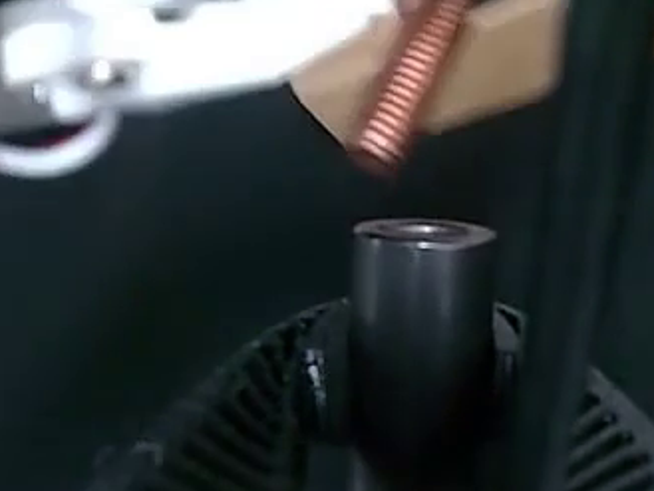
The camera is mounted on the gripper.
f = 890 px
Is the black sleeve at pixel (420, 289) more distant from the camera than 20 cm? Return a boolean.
false

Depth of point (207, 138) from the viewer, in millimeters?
445 mm

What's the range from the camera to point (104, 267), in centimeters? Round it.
43 cm

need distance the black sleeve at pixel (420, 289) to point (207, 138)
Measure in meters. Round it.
0.35 m

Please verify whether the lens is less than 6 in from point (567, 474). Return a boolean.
true

